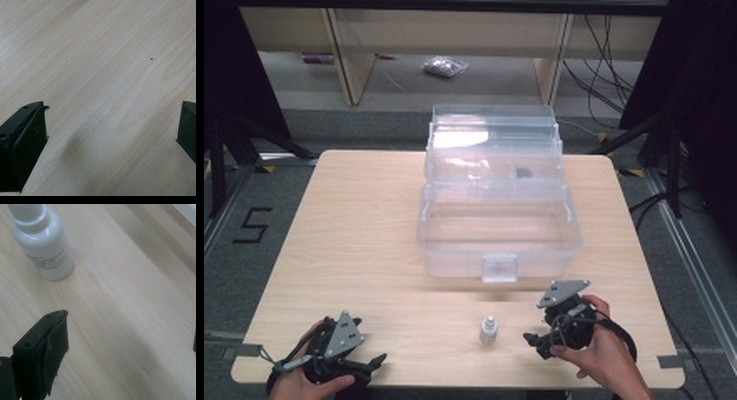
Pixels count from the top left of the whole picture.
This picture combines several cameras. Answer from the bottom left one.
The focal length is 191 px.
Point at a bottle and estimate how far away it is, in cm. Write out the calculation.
Position in the image: (43, 244)
Edge pixels: (20, 246), (64, 233)
Apparent size = sqrt((64 - 20)**2 + (246 - 233)**2) = 46 px
Physical size ~ 2.7 cm
Distance from the camera = focal length * physical size / apparent size = 191 * 2.7 / 46 = 11.2 cm
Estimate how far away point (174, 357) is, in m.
0.15
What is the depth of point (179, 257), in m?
0.17
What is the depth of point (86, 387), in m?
0.14
